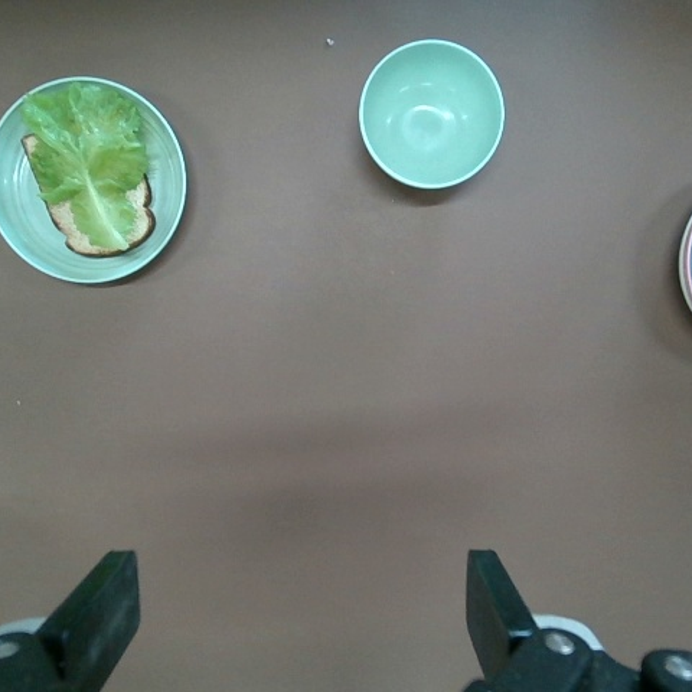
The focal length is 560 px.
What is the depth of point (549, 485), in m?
0.594
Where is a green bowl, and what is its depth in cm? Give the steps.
Location: (431, 104)
Endpoints: (431, 39), (431, 188)
Span in pixels = 188 − 39 = 149 px
True span ≈ 13.7 cm
Distance = focal length × true span ÷ span in pixels = 560 × 13.7 ÷ 149 = 51.5 cm
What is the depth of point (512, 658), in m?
0.104
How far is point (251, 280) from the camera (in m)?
0.577
